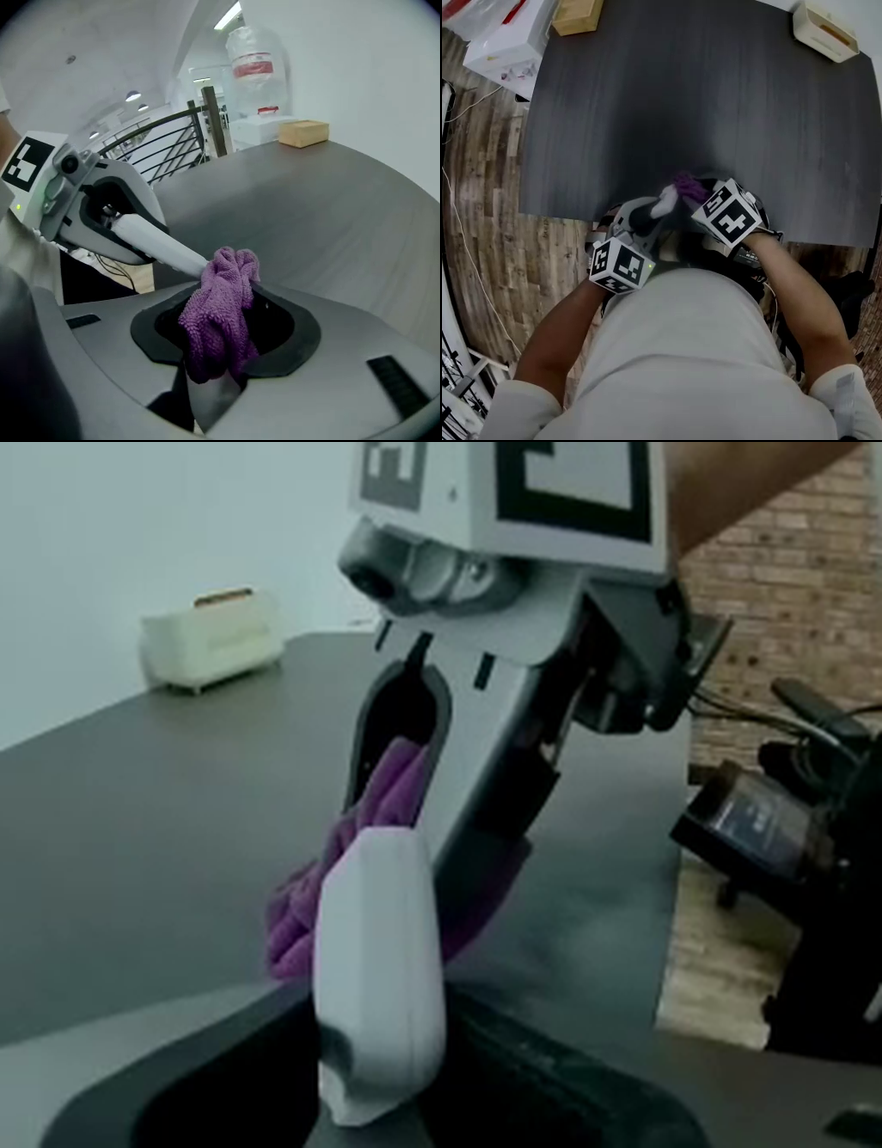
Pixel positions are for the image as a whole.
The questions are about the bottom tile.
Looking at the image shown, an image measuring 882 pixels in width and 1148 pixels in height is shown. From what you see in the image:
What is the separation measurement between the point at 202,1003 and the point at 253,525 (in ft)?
3.08

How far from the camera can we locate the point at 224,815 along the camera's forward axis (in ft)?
1.17

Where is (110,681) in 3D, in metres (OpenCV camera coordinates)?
(-0.534, -0.179, 0.648)

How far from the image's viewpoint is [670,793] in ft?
1.17

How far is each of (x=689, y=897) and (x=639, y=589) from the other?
4.665 ft

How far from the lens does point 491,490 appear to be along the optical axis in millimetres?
90

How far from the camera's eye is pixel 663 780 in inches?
14.69

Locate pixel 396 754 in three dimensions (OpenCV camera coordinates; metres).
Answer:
(-0.015, -0.013, 0.161)

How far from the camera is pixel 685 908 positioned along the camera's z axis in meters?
1.31

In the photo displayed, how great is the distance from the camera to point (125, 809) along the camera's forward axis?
0.37 m

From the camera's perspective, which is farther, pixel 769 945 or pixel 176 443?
pixel 769 945

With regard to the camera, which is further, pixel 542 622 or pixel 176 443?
pixel 176 443

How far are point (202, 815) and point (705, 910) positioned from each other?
134.9 centimetres

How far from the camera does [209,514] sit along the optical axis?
0.73 m

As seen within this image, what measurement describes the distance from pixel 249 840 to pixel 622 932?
0.25 metres

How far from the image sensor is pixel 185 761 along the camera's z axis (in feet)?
1.48

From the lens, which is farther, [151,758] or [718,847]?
[151,758]

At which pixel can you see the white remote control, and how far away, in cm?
(381, 945), 8.8 cm
